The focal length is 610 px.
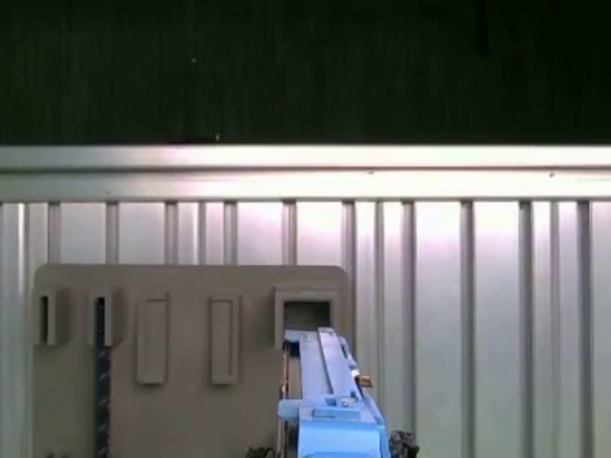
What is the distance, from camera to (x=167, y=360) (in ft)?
1.286

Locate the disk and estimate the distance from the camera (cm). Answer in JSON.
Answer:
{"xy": [335, 435], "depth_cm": 13.6}

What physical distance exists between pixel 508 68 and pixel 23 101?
0.964 meters

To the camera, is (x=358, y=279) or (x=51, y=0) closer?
(x=358, y=279)

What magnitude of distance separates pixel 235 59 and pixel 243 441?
934 mm

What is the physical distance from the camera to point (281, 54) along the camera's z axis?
3.938ft

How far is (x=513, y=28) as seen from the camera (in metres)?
1.224

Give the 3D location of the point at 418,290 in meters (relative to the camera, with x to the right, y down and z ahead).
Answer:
(0.076, 0.041, 0.413)

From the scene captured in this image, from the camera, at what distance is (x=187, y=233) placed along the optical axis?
40.7 centimetres

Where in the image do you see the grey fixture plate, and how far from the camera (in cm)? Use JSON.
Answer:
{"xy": [192, 383], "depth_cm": 39.5}

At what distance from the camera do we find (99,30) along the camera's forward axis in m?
1.187

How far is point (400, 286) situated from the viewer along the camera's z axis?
413 mm

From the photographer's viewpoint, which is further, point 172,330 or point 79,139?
point 79,139

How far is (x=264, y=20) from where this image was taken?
119.9cm

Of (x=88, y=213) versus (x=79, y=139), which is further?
(x=79, y=139)

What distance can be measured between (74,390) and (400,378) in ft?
0.702

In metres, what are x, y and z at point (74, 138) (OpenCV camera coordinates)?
(-0.456, -0.180, 1.191)

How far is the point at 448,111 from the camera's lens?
1.218 m

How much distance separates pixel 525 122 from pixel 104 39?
853 millimetres
